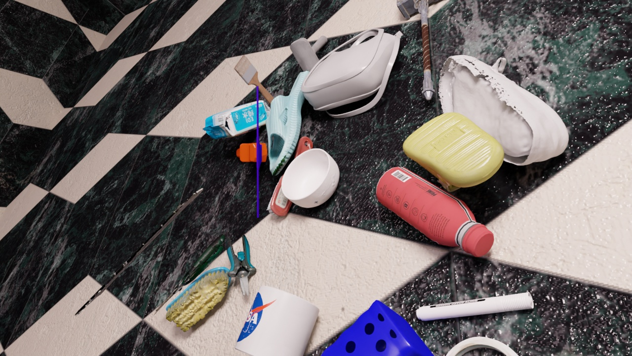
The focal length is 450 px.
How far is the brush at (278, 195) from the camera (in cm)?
85.4
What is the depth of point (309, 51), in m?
1.008
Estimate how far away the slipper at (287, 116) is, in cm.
91.5
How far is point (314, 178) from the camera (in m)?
0.758
